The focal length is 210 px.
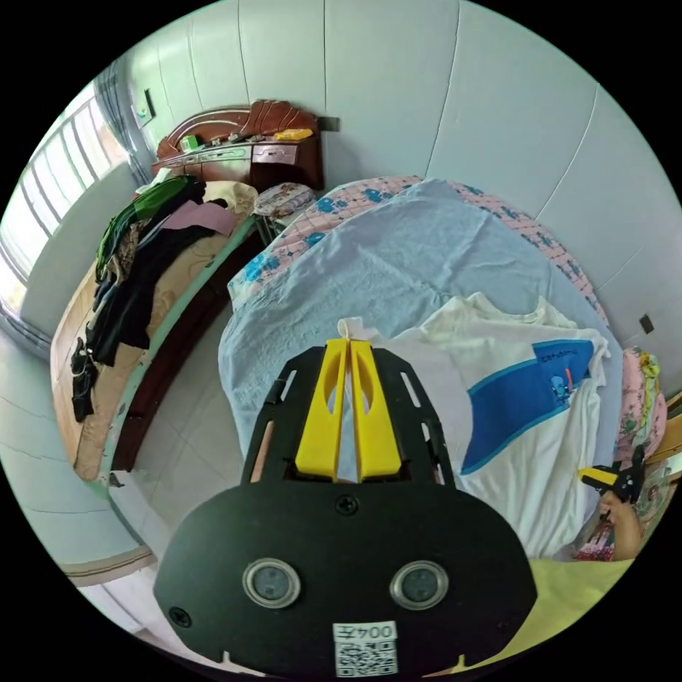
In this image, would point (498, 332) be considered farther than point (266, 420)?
Yes

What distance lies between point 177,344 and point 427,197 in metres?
1.82

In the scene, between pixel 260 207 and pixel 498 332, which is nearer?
pixel 498 332

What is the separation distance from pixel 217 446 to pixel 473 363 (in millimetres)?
1551

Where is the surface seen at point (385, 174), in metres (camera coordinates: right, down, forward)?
(0.249, -0.962, 0.942)

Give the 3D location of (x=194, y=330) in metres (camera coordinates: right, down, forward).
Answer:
(-1.184, -0.091, 1.422)

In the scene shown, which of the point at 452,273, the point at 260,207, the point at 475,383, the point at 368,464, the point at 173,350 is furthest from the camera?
the point at 173,350

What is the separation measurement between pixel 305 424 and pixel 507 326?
0.56m

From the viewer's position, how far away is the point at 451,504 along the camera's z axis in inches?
1.66

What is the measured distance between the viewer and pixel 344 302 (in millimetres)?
443

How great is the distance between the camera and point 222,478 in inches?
42.69

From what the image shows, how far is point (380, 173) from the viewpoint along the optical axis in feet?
3.13

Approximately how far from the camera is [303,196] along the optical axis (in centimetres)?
104.2

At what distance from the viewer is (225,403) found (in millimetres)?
1267

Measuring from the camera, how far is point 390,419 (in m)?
0.08

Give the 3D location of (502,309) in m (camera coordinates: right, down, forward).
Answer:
(0.424, -0.086, 0.439)

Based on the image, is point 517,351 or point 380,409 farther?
point 517,351

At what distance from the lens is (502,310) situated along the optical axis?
0.44 metres

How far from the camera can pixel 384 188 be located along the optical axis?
0.64 metres

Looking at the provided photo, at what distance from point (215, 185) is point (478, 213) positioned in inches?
67.42

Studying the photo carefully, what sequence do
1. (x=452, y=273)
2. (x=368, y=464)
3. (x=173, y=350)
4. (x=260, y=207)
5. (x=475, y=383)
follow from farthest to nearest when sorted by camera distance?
(x=173, y=350), (x=260, y=207), (x=452, y=273), (x=475, y=383), (x=368, y=464)

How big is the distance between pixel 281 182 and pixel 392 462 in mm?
1588

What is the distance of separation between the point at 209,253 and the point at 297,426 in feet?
4.64
